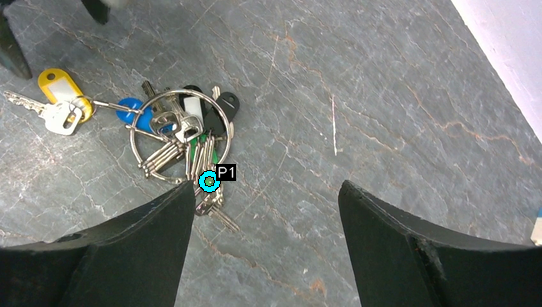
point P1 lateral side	left
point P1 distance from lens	9.7 in
